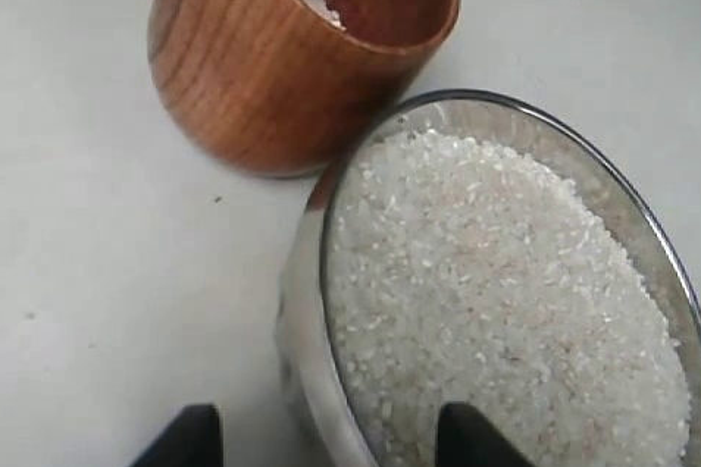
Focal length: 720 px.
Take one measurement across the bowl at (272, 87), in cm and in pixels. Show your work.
True span: about 7.8 cm
Edges: (150, 61), (425, 61)
Span in the image = 425 - 150 = 275 px
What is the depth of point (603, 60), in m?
0.38
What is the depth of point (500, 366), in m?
0.20
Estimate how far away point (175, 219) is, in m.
0.22
